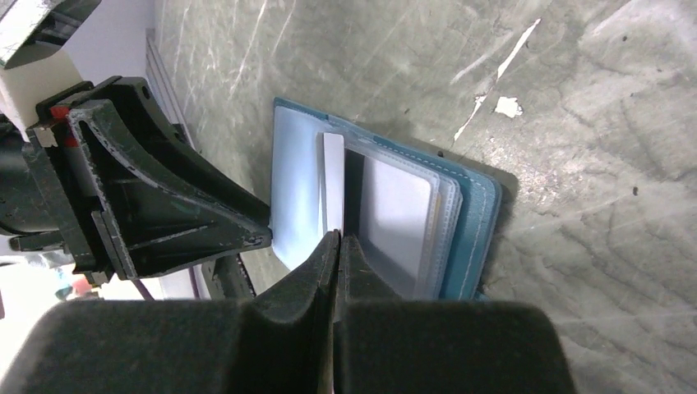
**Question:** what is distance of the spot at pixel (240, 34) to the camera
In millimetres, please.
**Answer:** It's 263 millimetres away.

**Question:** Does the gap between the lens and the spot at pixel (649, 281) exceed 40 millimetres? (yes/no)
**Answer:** yes

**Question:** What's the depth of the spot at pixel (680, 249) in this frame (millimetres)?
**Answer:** I'd estimate 79 millimetres.

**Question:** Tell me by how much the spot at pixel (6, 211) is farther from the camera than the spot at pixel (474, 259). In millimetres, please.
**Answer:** Estimated 59 millimetres.

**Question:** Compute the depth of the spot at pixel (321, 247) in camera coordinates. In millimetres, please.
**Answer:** Close to 122 millimetres.

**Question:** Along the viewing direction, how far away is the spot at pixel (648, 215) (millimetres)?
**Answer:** Roughly 83 millimetres.

